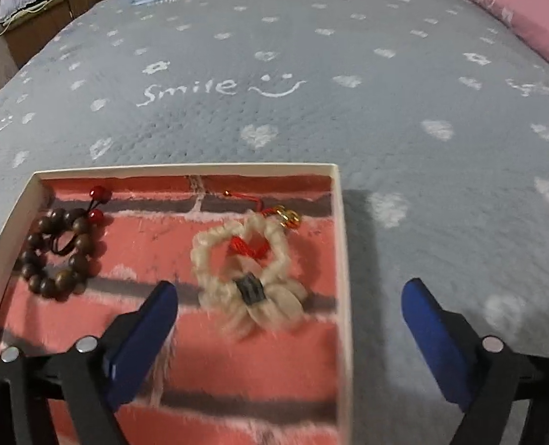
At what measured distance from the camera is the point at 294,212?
0.247 metres

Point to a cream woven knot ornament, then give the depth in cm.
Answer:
(247, 267), 21.5 cm

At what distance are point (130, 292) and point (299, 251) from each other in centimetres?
13.8

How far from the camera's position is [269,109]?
35.0cm

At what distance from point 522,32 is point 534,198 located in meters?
0.673

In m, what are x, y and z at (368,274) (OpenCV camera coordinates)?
(0.069, 0.040, 0.219)

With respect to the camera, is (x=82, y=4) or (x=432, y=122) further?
(x=82, y=4)

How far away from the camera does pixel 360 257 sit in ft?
0.746

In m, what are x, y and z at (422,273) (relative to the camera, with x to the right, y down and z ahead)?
(0.112, 0.041, 0.212)

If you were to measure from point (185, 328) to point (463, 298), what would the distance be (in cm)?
20.5

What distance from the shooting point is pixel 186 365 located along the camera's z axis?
0.614 feet

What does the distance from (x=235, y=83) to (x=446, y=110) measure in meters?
0.289

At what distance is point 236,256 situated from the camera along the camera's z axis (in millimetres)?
225

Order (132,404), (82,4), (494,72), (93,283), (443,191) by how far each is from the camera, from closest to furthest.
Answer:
(132,404)
(93,283)
(443,191)
(494,72)
(82,4)

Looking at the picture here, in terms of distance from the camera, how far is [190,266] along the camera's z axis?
231mm

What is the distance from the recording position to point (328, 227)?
240mm

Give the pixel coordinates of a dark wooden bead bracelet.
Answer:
[39,281]

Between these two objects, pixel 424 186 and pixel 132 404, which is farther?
pixel 424 186

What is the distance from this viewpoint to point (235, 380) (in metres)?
0.180
